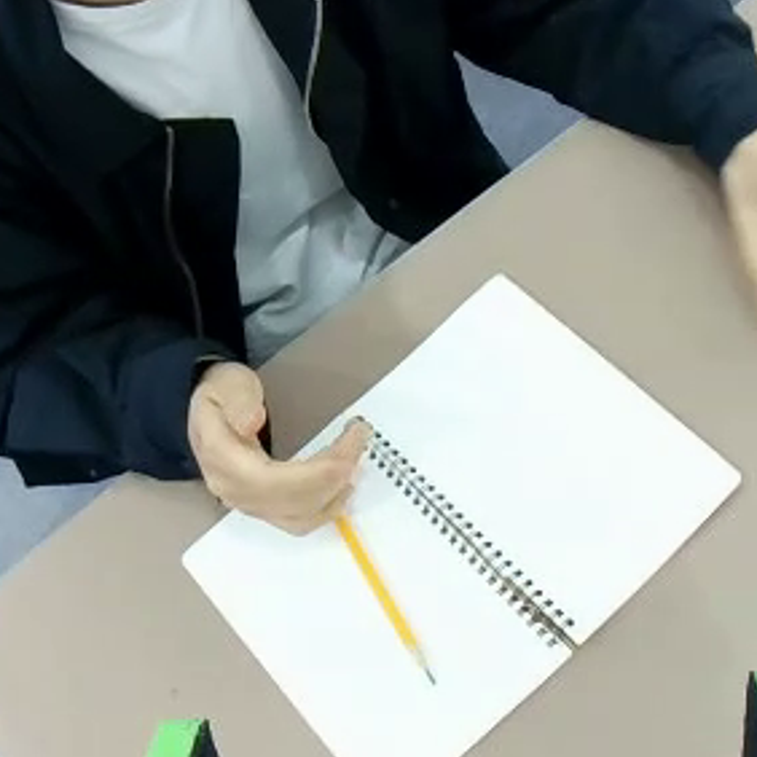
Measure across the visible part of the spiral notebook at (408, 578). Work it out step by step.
True span ≈ 28.1 cm
Edge pixels: (282, 691), (628, 382)
Apparent span = √((628 − 282)² + (691 − 382)²) = 464 px
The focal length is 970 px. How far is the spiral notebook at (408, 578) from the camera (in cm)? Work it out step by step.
Depth = focal length × true span ÷ apparent span = 970 × 28.1 ÷ 464 = 58.7 cm
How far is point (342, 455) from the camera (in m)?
0.54
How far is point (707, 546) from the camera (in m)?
0.54
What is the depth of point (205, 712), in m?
0.56
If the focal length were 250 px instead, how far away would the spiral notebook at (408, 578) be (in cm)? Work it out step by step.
Depth = focal length × true span ÷ apparent span = 250 × 28.1 ÷ 464 = 15.1 cm
